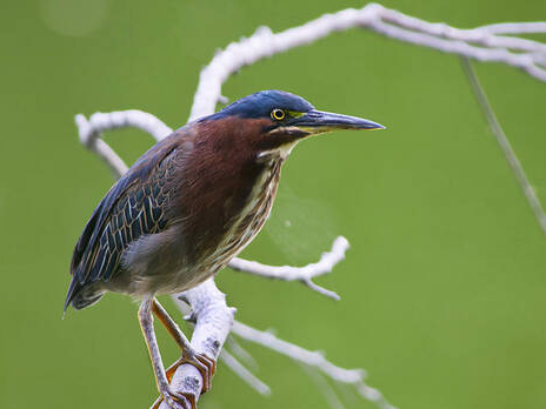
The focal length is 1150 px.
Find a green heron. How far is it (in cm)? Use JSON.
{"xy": [192, 214], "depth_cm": 90.1}
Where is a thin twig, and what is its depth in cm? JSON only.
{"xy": [508, 152], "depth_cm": 106.2}
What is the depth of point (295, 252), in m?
1.01
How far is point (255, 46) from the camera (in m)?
1.10
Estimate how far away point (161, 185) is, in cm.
91.8
